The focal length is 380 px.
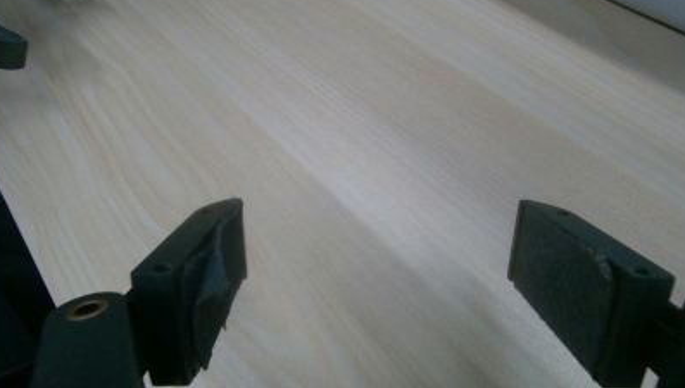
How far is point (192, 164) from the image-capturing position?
169mm

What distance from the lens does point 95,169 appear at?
6.95 inches

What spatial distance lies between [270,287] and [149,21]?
0.177 meters

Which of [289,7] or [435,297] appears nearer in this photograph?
[435,297]

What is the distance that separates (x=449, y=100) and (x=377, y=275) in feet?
0.269

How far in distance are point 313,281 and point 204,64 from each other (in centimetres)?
13.0

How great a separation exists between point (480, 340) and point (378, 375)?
1.39 inches

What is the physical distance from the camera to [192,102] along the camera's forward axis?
18.5 centimetres

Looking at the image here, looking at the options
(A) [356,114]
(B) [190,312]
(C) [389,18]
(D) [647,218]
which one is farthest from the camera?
(C) [389,18]

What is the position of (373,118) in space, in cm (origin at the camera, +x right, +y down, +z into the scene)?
(1.4, -3.3, 16.5)

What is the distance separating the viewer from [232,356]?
0.433ft

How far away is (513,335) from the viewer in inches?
4.78

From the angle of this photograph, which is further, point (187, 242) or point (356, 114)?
point (356, 114)

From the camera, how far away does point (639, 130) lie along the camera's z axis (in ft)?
0.472

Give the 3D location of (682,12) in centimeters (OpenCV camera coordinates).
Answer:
(13.9, -7.4, 15.3)

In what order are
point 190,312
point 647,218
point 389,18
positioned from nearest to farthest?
1. point 190,312
2. point 647,218
3. point 389,18

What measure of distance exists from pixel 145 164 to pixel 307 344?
0.366 feet

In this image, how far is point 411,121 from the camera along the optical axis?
16.1 centimetres

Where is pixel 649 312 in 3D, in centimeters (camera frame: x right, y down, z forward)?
(5.3, 2.0, 6.4)

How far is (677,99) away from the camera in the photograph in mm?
147

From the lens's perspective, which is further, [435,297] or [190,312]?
[435,297]

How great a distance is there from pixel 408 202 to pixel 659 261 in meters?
0.085

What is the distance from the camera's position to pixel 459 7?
0.184 m
